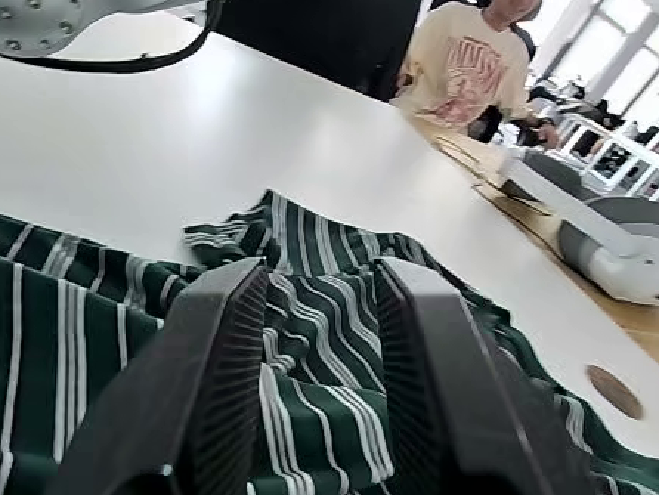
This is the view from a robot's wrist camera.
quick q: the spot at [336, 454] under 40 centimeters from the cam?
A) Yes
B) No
A
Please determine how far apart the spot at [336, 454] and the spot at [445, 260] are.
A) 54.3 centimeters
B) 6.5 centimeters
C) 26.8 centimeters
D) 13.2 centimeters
C
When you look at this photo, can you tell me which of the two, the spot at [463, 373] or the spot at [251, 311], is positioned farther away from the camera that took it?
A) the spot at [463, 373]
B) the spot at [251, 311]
B
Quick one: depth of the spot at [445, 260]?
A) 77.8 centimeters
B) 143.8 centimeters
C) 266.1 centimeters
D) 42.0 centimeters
D
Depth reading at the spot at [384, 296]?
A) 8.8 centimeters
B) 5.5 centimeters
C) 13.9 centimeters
A
